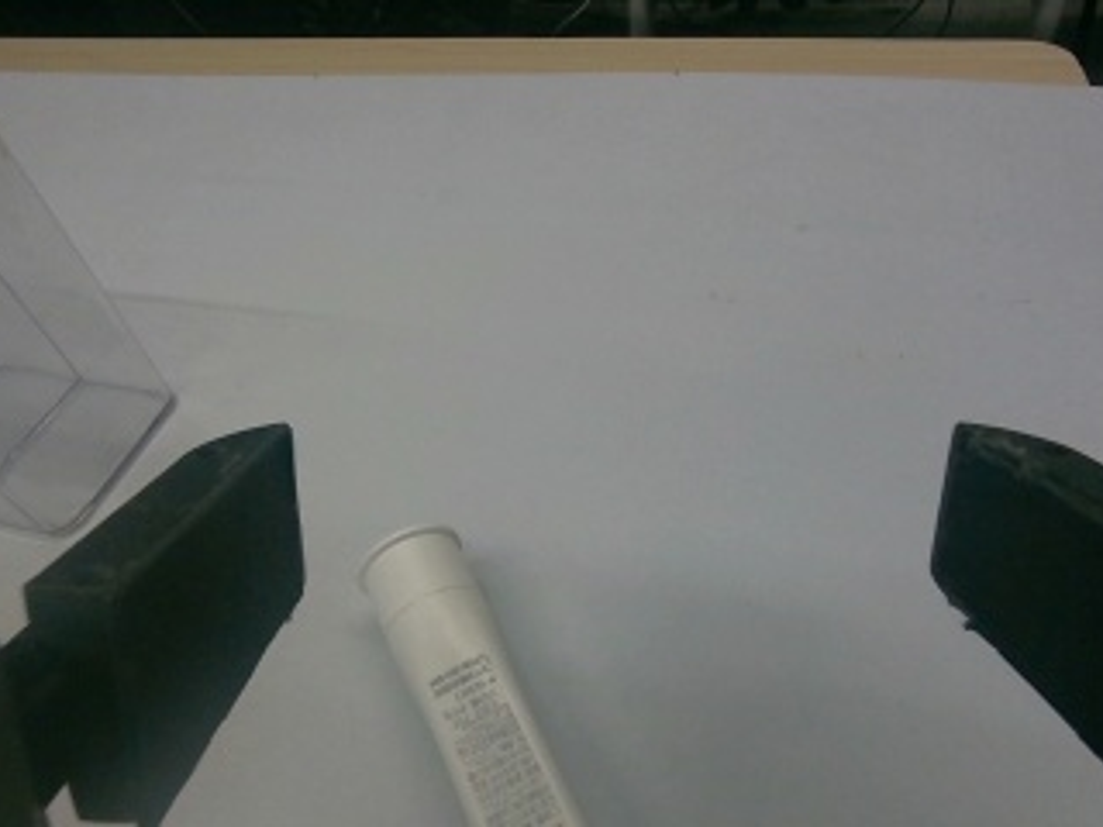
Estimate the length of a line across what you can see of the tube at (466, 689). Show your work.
Physical size ≈ 2.0 cm
Endpoints: (423, 709), (511, 670)
Apparent size = √((511 − 423)² + (709 − 670)²) = 96 px
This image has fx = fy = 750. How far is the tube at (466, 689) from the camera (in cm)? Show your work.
Depth = focal length × physical size / apparent size = 750 × 2.0 / 96 = 15.6 cm
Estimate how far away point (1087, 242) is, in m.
0.256
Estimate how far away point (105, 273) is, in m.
0.309
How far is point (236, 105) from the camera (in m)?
0.400
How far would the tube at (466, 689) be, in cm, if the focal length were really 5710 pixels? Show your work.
Depth = focal length × physical size / apparent size = 5710 × 2.0 / 96 = 119.0 cm
